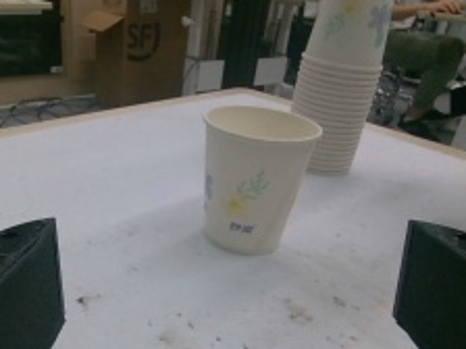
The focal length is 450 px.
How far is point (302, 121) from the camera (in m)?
0.294
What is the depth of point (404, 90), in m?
3.210
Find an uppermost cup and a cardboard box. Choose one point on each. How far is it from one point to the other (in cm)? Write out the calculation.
Uppermost cup: at (350, 30), depth ≈ 37.3 cm
Cardboard box: at (136, 23), depth ≈ 240.3 cm
Offset in the image plane ≈ 107.0 cm
Depth offset = 240.3 - 37.3 = 203.0 cm
Total distance = sqrt(offset in the image plane^2 + depth offset^2) = sqrt(107.0^2 + 203.0^2) = 229.5 cm
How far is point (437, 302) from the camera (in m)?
0.092
